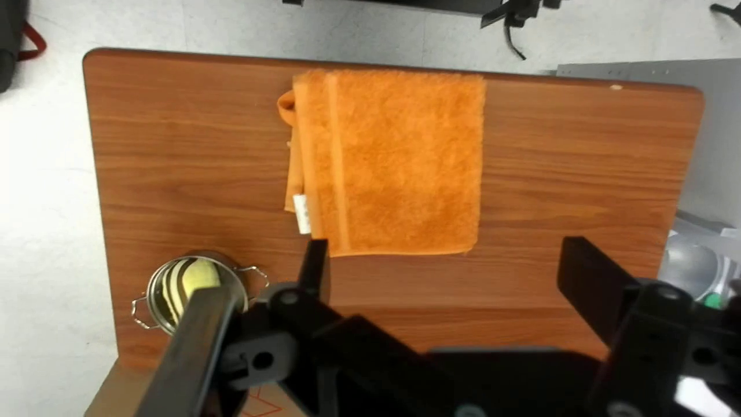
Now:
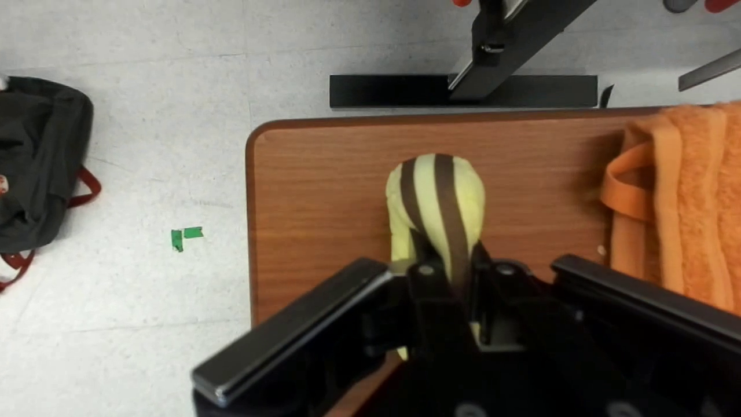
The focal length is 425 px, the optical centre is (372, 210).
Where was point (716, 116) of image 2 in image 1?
[330, 78]
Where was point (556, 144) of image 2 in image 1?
[263, 81]
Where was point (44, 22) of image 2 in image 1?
out of view
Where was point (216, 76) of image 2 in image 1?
out of view
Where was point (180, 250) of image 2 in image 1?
hidden
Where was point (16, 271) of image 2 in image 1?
out of view
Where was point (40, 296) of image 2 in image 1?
[4, 137]
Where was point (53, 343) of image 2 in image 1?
[21, 178]
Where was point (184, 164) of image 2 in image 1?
[121, 30]
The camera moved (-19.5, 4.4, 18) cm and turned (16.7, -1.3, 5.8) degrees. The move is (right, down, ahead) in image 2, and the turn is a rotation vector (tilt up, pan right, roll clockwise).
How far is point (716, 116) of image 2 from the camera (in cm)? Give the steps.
In image 1: (330, 78)
Lens distortion: small
With the camera's turn undone = (330, 78) rotated by (-16.7, 1.3, -5.8) degrees = (335, 210)
Shift in x = 335 - 716 = -381 px
Pixels from centre = 335 - 372 = -37 px
Depth = (focal length · move right - pixels from centre · move ahead) / shift = (425 · (-19.5) - (-37) · 18) / (-381) = (-8287.5 - (-666)) / (-381) = -7621.5 / (-381) = 20.0 cm
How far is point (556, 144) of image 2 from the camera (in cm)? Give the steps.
In image 1: (263, 81)
Lens distortion: small
With the camera's turn undone = (263, 81) rotated by (-16.7, 1.3, -5.8) degrees = (272, 219)
Shift in x = 272 - 556 = -284 px
Pixels from centre = 272 - 372 = -100 px
Depth = (focal length · move right - pixels from centre · move ahead) / shift = (425 · (-19.5) - (-100) · 18) / (-284) = (-8287.5 - (-1800)) / (-284) = -6487.5 / (-284) = 22.8 cm
